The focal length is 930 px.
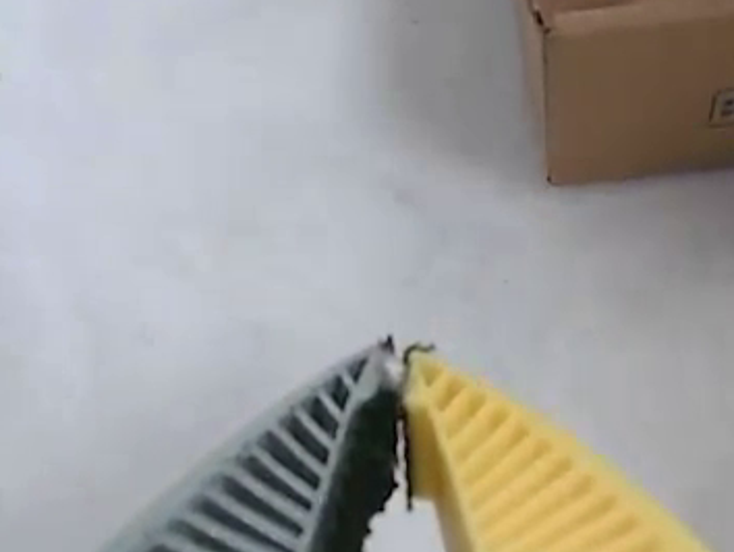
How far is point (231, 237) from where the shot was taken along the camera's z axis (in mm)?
252

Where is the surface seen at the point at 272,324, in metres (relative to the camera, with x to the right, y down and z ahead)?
(-0.023, 0.012, 0.238)

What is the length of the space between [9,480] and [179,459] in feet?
0.14

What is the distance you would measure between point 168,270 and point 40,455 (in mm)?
53

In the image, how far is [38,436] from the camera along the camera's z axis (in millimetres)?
240

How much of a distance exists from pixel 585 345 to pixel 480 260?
3.4 centimetres

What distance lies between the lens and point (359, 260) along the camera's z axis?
24.2 cm

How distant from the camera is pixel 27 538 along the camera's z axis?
0.23 metres

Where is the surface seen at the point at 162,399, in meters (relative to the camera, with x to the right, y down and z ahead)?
(-0.049, 0.029, 0.236)

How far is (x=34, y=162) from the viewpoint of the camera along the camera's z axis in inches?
10.88

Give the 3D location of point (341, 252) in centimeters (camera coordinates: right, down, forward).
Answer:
(-0.7, -0.6, 24.3)

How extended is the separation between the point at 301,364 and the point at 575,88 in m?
0.09

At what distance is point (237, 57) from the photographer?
0.28 m

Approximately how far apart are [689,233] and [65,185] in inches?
6.71

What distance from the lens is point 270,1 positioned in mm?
285

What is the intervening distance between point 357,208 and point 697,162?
0.09m

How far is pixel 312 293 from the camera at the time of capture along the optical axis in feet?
0.79

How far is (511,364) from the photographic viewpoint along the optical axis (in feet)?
0.74
